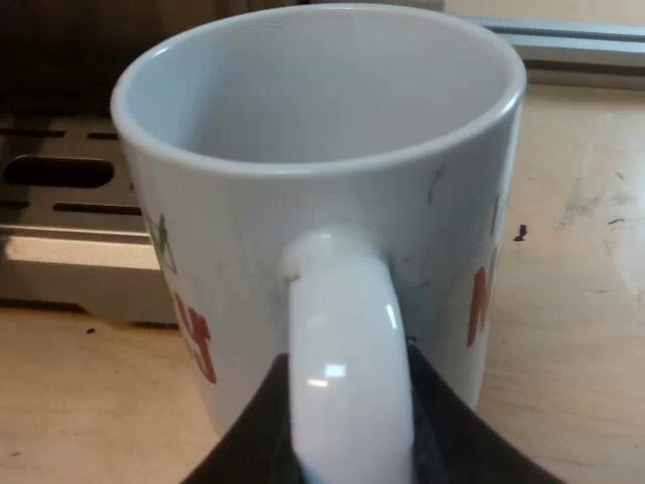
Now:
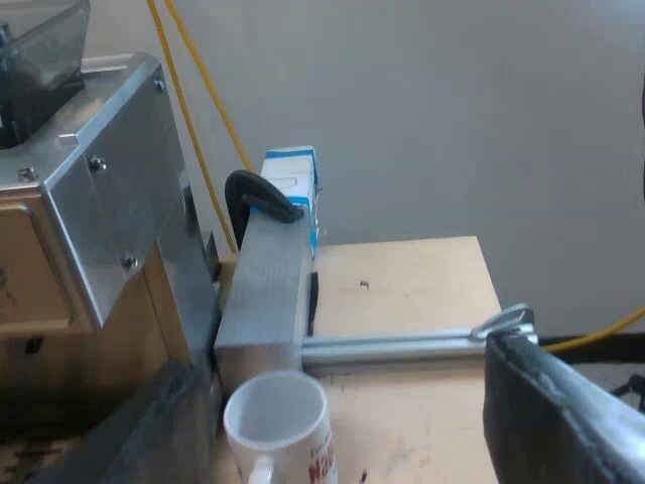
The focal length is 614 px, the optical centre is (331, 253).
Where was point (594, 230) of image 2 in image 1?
out of view
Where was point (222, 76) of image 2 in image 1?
out of view
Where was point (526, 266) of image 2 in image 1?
out of view
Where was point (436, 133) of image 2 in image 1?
out of view
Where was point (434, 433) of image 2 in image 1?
[632, 181]
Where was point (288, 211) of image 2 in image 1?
out of view
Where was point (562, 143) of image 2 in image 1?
out of view
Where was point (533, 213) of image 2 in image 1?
out of view
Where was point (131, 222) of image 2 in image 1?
out of view
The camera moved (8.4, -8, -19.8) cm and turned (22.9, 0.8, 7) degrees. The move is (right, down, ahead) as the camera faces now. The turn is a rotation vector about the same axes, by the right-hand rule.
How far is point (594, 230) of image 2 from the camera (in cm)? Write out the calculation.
Same point in image 1: out of view, so can't triangulate
Depth ≈ 147.3 cm
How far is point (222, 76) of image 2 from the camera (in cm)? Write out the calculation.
Same point in image 1: out of view, so can't triangulate
Depth ≈ 127.9 cm
